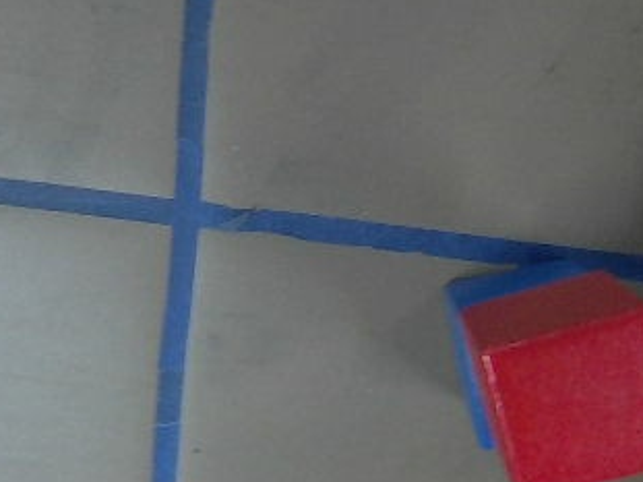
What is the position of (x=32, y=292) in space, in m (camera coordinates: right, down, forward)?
(-0.109, 0.020, 0.362)

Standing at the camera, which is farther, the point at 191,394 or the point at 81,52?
the point at 191,394

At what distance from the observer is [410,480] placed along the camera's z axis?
37.4 centimetres

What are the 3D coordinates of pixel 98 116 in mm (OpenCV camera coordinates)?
(-80, -44, 350)

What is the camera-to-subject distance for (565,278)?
0.326 meters

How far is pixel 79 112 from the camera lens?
350 mm

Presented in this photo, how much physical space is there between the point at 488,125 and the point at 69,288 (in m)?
0.166

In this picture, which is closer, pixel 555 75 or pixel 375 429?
pixel 555 75

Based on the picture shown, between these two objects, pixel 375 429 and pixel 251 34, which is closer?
pixel 251 34

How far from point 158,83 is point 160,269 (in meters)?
0.067

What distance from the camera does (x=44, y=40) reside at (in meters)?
0.345

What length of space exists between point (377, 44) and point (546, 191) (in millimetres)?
80

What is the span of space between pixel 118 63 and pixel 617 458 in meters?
0.213

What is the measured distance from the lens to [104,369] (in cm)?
36.7

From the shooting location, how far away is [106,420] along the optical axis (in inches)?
14.62

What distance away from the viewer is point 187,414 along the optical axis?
370mm

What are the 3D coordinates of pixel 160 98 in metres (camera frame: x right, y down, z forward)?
(-0.057, -0.050, 0.348)

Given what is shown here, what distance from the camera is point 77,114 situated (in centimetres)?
35.0

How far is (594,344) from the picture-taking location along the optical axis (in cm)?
26.8

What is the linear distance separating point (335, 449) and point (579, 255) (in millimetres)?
119

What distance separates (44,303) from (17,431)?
0.054 metres
